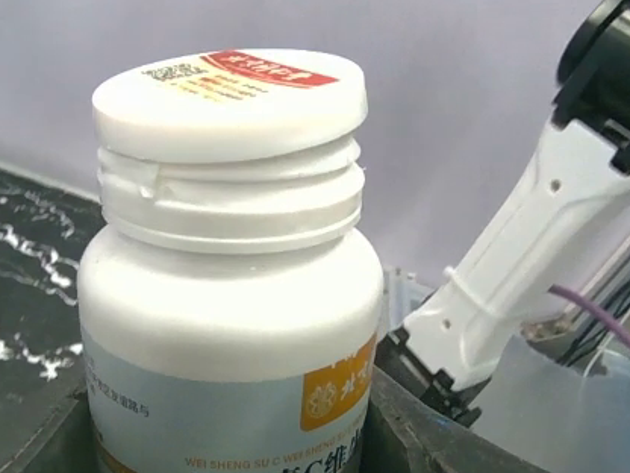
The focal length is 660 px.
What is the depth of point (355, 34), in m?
0.644
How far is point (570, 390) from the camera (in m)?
0.758
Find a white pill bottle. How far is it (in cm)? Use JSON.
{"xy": [229, 264], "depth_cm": 8.8}
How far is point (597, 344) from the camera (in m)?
0.789
